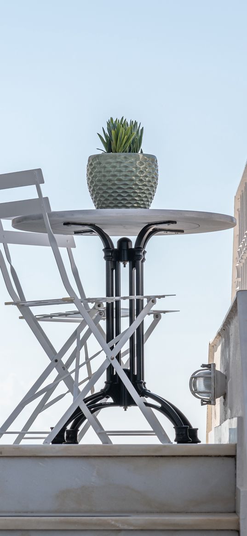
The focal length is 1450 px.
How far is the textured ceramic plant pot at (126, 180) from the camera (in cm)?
669.9
